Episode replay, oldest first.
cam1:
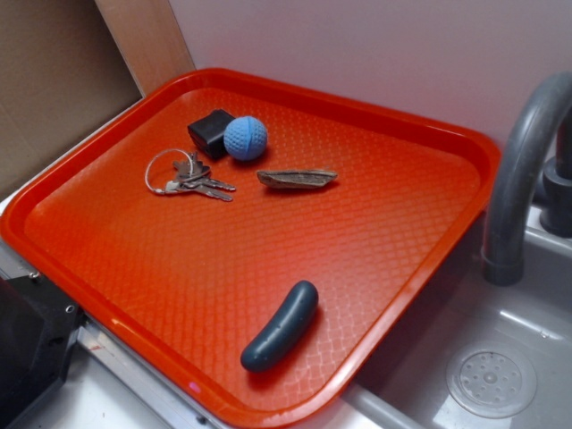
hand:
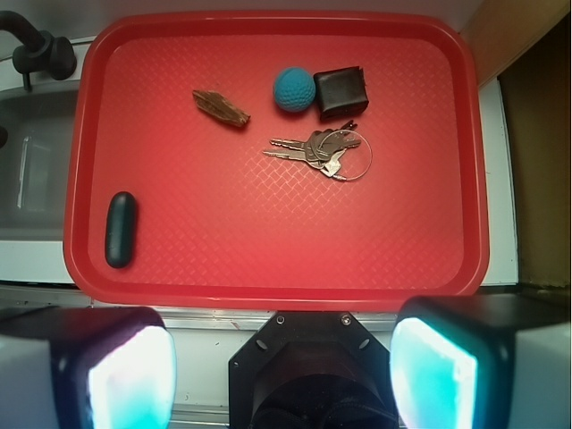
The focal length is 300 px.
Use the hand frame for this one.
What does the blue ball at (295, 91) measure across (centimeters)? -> Measured across, the blue ball at (295, 91) comes to 4.0cm.
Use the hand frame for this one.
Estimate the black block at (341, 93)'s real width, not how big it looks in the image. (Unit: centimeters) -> Side to side, the width of the black block at (341, 93) is about 4.7cm.
